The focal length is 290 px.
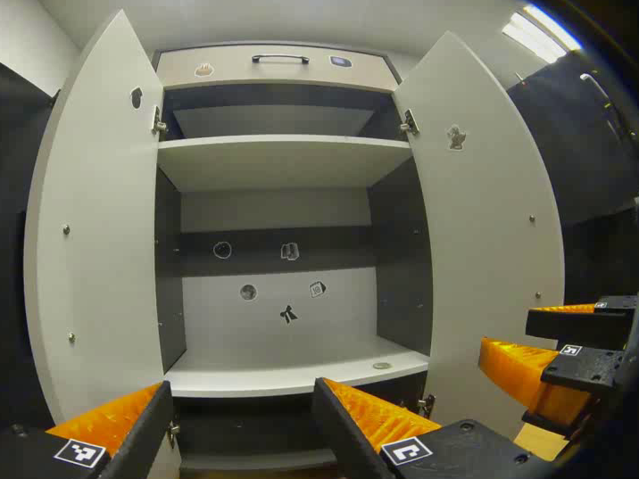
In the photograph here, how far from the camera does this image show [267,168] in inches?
21.91

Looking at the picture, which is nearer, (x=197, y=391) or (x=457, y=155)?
(x=197, y=391)

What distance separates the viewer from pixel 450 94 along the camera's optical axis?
37.9 cm

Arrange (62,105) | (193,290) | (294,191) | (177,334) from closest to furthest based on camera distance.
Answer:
(62,105), (177,334), (193,290), (294,191)

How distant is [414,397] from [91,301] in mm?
565

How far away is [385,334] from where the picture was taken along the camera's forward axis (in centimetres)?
63.2

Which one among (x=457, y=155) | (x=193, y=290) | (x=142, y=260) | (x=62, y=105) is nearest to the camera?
(x=62, y=105)

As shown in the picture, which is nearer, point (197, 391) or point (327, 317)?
point (197, 391)

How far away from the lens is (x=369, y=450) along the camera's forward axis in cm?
7.4

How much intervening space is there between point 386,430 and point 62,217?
0.255m

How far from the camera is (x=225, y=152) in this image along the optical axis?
0.461 m

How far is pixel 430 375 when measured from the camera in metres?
0.435

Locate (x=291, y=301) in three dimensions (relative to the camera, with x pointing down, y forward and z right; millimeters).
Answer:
(161, 643, -62)

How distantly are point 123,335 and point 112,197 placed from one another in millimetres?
175

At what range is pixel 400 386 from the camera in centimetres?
52.1

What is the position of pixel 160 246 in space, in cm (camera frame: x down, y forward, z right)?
(1.1, 43.1, -26.9)

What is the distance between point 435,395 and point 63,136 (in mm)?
635

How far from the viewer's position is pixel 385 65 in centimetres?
55.8

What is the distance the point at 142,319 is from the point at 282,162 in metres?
0.408

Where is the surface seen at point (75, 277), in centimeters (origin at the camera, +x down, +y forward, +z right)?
(3.2, 16.2, -19.0)

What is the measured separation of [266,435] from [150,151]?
652 millimetres

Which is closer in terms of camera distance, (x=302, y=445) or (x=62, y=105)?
(x=62, y=105)

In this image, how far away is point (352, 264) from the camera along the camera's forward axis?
69.8 centimetres
